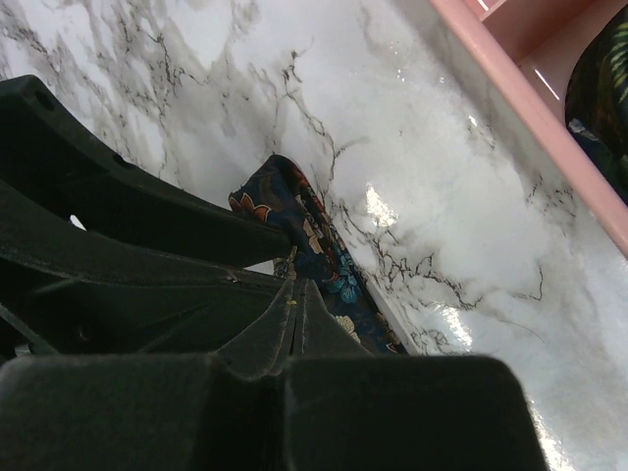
Prompt: depth of the surface at (5,158)
Response: Roughly 12.5 cm from the viewpoint.

Prompt: how far past the surface at (95,231) is the surface at (348,183), depth-wise
Response: Close to 3.8 cm.

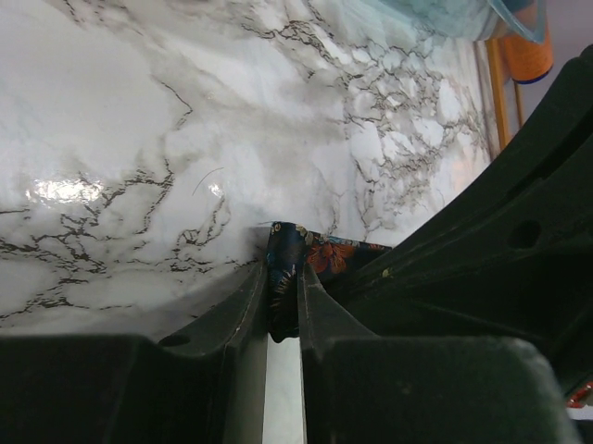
Prompt: depth of the surface at (389,284)
Response: Roughly 12.6 cm from the viewpoint.

Prompt: how far past the surface at (182,345) is the surface at (295,166), depth-wise
Response: Close to 11.0 cm.

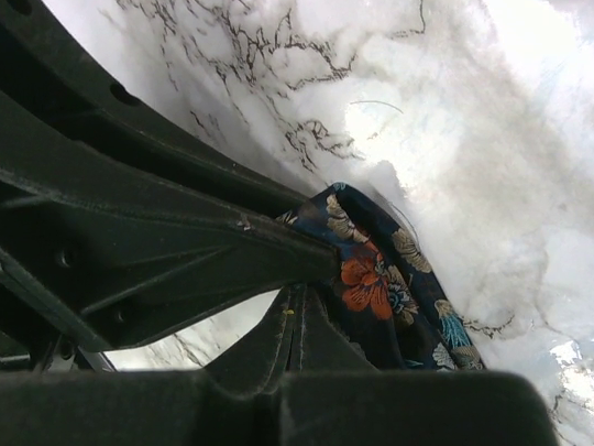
Prompt: depth of the surface at (108,32)
Response: Roughly 19.4 cm from the viewpoint.

Prompt: how far past the surface at (557,8) is the surface at (436,170), depth-wise
Response: Close to 2.7 cm.

